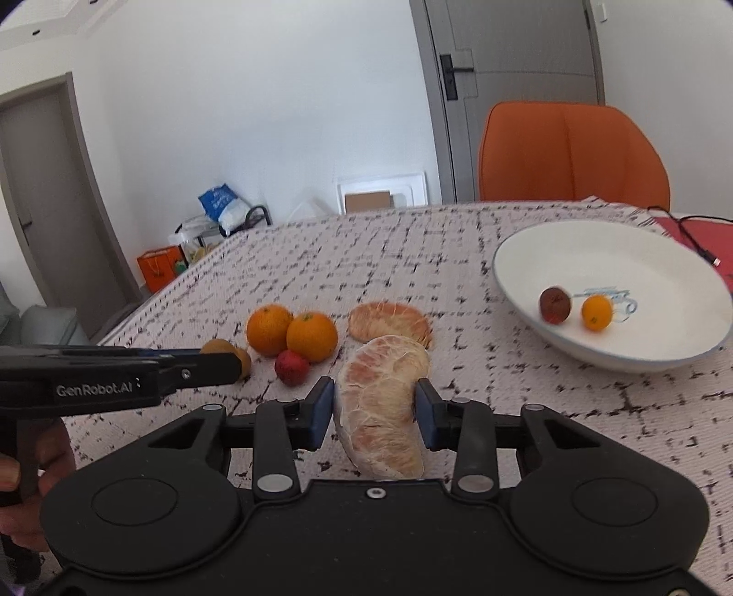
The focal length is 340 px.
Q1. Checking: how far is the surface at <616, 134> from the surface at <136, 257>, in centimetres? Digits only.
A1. 304.4

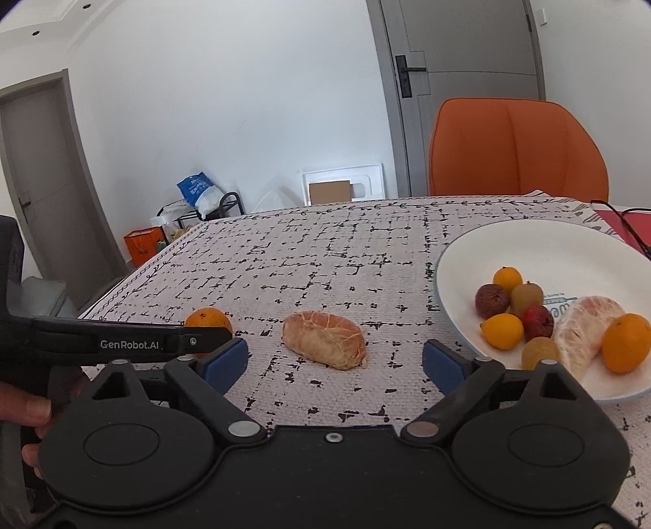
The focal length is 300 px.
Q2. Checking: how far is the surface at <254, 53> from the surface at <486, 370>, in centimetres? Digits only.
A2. 190.4

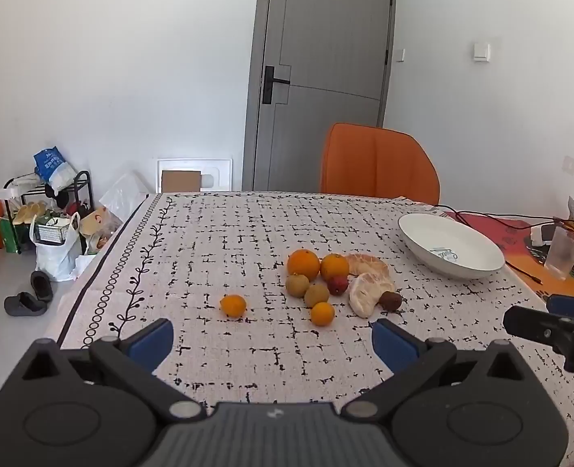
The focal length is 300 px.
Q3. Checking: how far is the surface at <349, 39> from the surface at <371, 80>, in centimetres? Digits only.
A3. 31.3

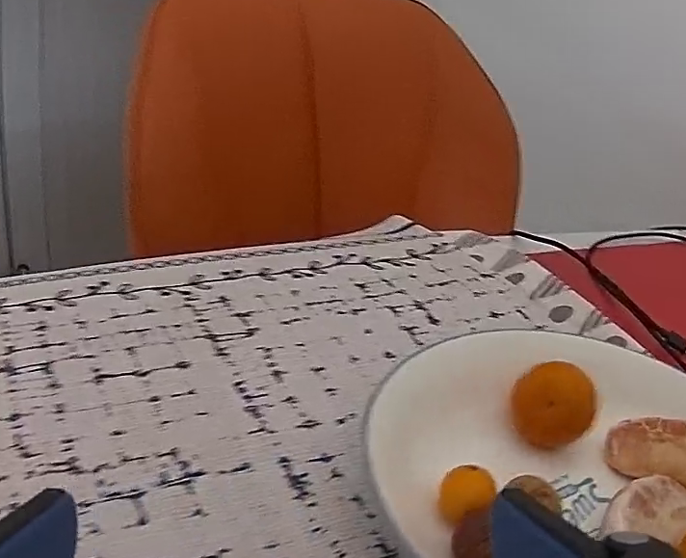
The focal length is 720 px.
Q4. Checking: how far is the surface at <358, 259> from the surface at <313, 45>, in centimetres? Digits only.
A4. 37.6

